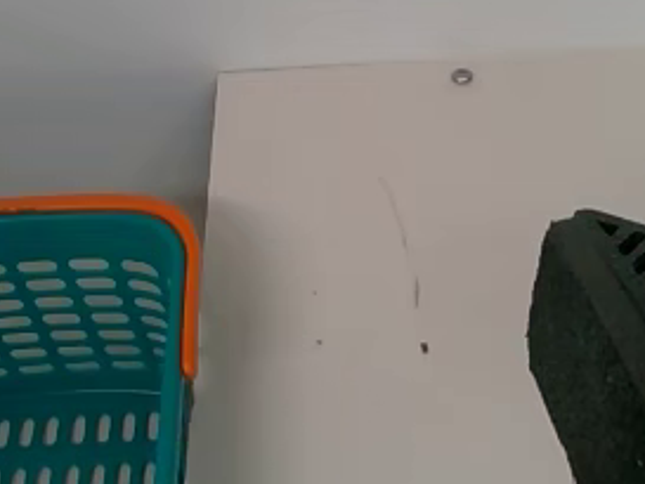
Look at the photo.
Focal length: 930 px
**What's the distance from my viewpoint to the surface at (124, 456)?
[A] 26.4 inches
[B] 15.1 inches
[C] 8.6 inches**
[A] 26.4 inches

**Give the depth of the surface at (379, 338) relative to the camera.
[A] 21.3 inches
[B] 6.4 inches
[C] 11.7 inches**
[A] 21.3 inches

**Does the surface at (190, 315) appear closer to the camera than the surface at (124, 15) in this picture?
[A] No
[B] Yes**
[B] Yes

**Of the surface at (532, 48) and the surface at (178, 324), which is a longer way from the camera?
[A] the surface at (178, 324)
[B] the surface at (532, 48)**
[B] the surface at (532, 48)

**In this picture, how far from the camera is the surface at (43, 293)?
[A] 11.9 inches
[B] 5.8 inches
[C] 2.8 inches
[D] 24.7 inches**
[D] 24.7 inches

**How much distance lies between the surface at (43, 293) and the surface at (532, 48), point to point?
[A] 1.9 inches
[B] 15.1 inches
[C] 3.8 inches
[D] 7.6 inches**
[B] 15.1 inches

